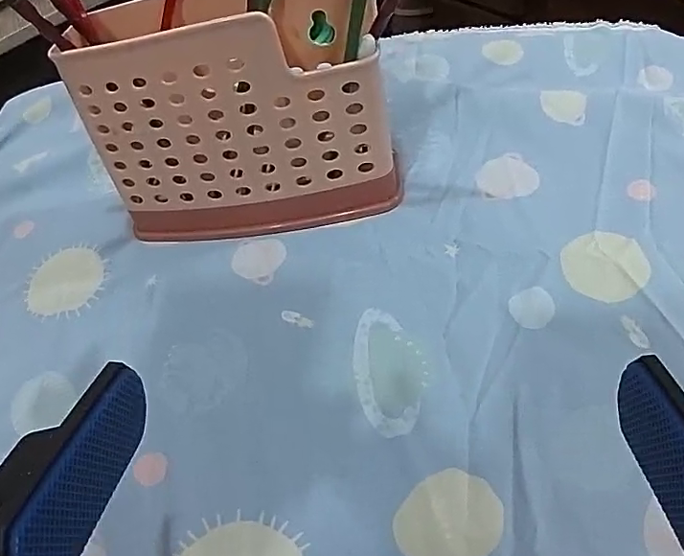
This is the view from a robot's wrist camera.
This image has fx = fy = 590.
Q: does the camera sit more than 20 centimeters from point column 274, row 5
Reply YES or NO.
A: YES.
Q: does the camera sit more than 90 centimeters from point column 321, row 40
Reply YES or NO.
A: NO.
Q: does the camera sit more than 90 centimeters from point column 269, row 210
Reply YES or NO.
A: NO.
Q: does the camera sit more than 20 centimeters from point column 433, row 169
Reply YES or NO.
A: YES.
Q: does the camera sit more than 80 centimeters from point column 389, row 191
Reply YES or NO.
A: NO.
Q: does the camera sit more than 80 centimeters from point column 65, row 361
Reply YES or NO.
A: NO.
